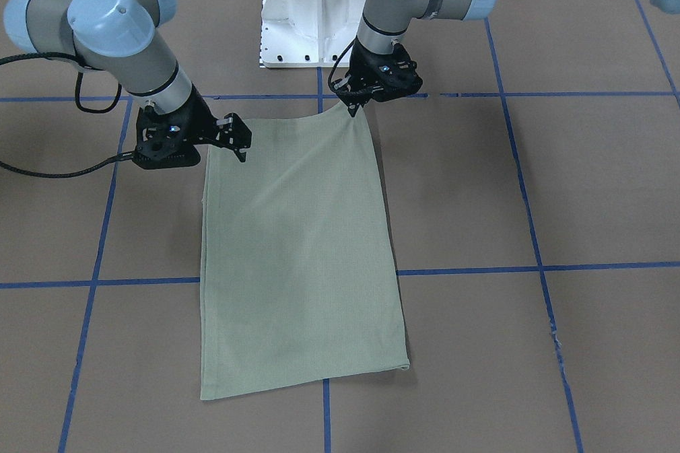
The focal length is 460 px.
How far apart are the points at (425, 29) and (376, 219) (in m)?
0.516
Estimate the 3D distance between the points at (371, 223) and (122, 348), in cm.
47.0
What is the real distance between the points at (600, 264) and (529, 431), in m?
0.338
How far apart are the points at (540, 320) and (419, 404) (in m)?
0.259
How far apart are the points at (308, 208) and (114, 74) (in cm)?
42.3
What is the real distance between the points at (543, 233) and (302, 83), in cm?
58.7
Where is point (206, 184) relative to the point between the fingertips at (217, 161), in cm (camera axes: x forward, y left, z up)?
11.3, 5.4, -3.1
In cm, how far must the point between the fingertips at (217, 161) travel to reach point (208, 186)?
13.3
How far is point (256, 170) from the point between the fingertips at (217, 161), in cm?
14.1
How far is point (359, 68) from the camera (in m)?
0.783
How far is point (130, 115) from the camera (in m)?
0.961
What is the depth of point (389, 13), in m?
0.678
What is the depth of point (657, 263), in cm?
87.8
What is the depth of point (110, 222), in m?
0.858
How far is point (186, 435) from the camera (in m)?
0.720
